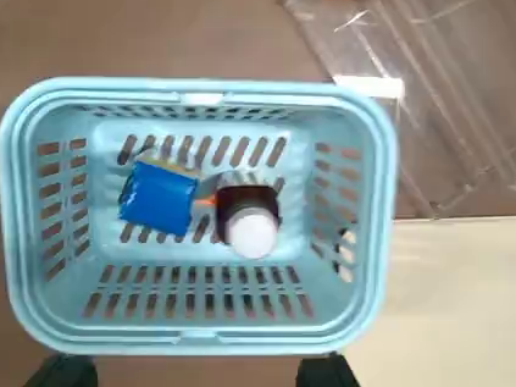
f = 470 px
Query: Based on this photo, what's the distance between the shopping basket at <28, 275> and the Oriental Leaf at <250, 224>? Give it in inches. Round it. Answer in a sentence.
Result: The straight-line distance between the shopping basket at <28, 275> and the Oriental Leaf at <250, 224> is 8 inches.
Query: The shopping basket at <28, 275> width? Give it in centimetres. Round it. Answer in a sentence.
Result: The span of the shopping basket at <28, 275> from edge to edge is 32 centimetres.
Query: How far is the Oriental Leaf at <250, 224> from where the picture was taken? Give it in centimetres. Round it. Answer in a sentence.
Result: The camera is separated from the Oriental Leaf at <250, 224> by 37 centimetres.
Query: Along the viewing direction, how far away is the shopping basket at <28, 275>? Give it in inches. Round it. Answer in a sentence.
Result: The shopping basket at <28, 275> lies at roughly 16 inches from the camera.
